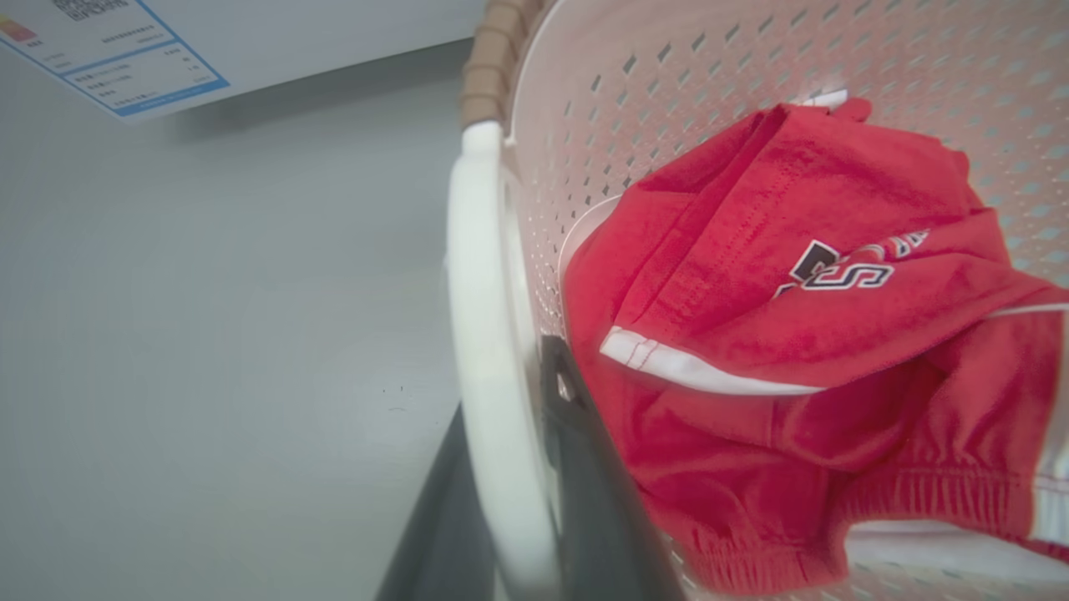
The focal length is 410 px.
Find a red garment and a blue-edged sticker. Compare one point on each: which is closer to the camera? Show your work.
Red garment: pixel (818, 339), depth ≈ 15.0 cm
Blue-edged sticker: pixel (102, 42), depth ≈ 19.1 cm
Compare the depths: 15.0 < 19.1
Closer: red garment
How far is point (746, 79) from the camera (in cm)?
16.0
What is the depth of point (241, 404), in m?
0.227
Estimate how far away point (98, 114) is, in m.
0.239
